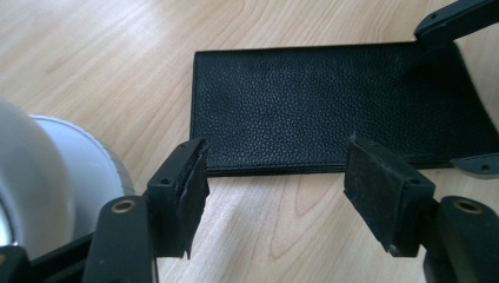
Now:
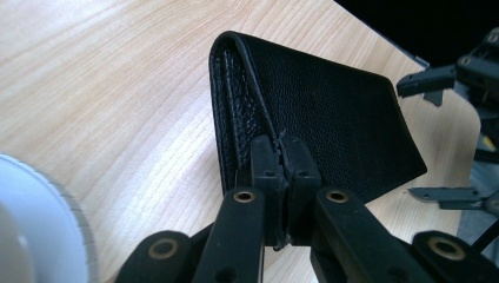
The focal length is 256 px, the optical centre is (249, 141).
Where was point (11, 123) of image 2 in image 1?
[72, 102]
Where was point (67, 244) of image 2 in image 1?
[109, 187]
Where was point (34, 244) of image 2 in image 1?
[85, 187]
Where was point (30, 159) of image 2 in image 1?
[85, 128]
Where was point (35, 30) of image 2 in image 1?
[88, 32]
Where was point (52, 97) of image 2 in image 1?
[100, 79]
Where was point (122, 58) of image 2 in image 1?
[154, 40]
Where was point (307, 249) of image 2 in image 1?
hidden
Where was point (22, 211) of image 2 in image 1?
[76, 162]
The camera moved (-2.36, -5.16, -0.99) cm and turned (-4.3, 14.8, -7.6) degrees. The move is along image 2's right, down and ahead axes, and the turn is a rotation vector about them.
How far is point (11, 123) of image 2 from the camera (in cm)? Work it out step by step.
Match in image 1: (72, 102)
Lens distortion: small
With the camera's turn undone = (72, 102) rotated by (4.3, -14.8, 7.6) degrees = (-45, 34)
Disparity in y = 34 - 123 = -89 px
Pixels from centre = 34 - 141 = -107 px
Depth = (focal length × move down - pixels from centre × move ahead) / disparity = (256 × (-5.16) - (-107) × (-0.99)) / (-89) = (-1320.96 - 105.93) / (-89) = -1426.89 / (-89) = 16.0 cm
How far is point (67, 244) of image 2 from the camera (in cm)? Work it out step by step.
Match in image 1: (109, 187)
Lens distortion: small
With the camera's turn undone = (109, 187) rotated by (4.3, -14.8, 7.6) degrees = (3, 147)
Disparity in y = 147 - 244 = -97 px
Pixels from centre = 147 - 141 = 6 px
Depth = (focal length × move down - pixels from centre × move ahead) / disparity = (256 × (-5.16) - 6 × (-0.99)) / (-97) = (-1320.96 - (-5.94)) / (-97) = -1315.02 / (-97) = 13.6 cm
